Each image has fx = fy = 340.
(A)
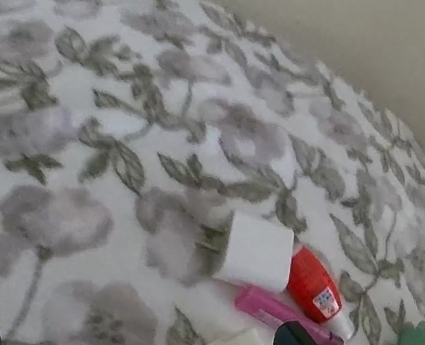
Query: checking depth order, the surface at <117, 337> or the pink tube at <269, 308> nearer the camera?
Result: surface at <117, 337>
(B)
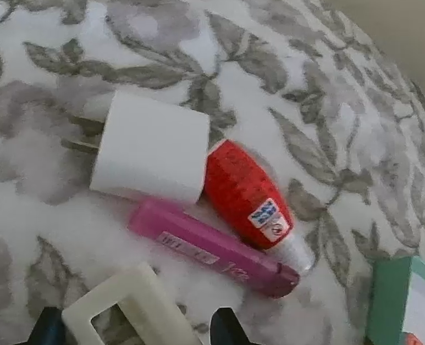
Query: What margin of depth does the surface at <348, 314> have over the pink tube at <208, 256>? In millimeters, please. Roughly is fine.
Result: 43
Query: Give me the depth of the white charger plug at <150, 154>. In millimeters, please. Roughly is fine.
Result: 127
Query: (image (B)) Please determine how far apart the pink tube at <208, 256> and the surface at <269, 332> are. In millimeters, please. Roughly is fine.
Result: 54
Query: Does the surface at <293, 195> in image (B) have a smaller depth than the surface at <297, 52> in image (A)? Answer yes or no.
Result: Yes
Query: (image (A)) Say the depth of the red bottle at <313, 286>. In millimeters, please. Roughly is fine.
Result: 204
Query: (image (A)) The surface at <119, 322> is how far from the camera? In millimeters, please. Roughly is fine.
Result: 165
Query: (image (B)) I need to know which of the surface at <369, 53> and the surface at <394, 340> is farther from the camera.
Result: surface at <369, 53>
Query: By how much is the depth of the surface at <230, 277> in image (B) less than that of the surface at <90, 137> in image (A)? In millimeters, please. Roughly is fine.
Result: 67
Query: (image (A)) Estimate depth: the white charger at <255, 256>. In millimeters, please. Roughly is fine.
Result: 190
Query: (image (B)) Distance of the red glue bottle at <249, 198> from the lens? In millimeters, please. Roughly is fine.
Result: 151
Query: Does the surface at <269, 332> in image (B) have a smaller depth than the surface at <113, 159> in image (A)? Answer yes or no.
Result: Yes
